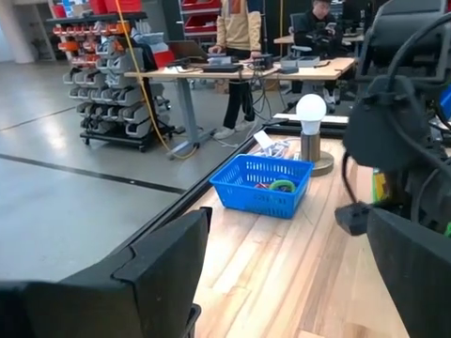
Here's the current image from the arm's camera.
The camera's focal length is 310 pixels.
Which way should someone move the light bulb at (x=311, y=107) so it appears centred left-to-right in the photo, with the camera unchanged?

left

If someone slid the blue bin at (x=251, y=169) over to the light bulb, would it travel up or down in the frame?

up

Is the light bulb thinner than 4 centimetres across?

no

